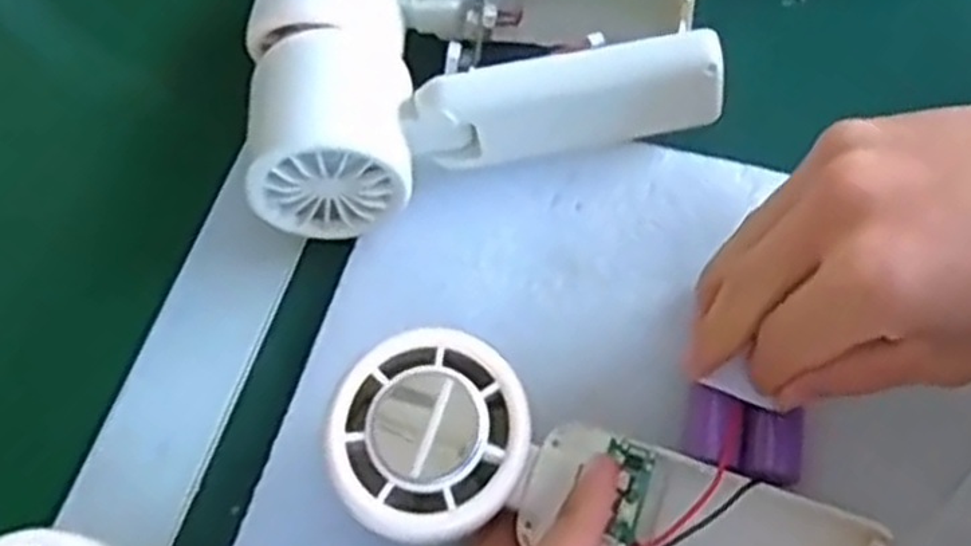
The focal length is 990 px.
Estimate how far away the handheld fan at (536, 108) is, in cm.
34.7
